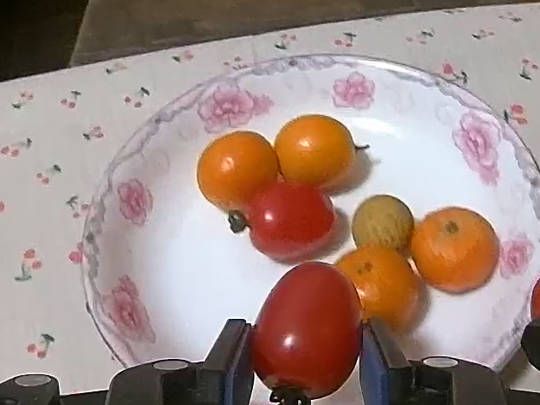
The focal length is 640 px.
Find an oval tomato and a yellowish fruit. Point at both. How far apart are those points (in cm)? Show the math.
Oval tomato: at (307, 332), depth ≈ 14.5 cm
Yellowish fruit: at (382, 220), depth ≈ 24.6 cm
Offset in the image plane ≈ 3.5 cm
Depth offset = 24.6 - 14.5 = 10.1 cm
Distance = √(offset in the image plane² + depth offset²) = √(3.5² + 10.1²) = 10.7 cm
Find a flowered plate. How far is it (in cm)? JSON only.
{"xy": [165, 270], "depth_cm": 25.9}
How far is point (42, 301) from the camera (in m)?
0.27
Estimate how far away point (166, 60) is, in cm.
35.6
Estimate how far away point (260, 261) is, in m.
0.27
